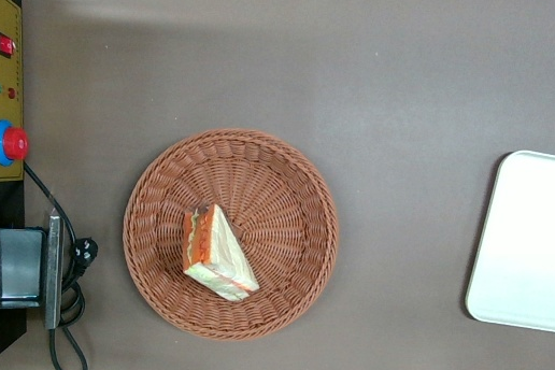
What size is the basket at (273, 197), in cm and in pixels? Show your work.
Physical size ≈ 29.2 cm
Edges: (123, 234), (338, 234)
Size in the image = 338 - 123 = 215 px
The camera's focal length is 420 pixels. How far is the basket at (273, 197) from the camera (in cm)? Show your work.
Depth = focal length × physical size / size in the image = 420 × 29.2 / 215 = 57.0 cm
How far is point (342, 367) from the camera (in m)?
0.652
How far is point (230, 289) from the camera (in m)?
0.567
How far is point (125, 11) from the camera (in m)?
0.568
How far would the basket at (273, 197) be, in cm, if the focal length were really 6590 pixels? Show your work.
Depth = focal length × physical size / size in the image = 6590 × 29.2 / 215 = 895.0 cm
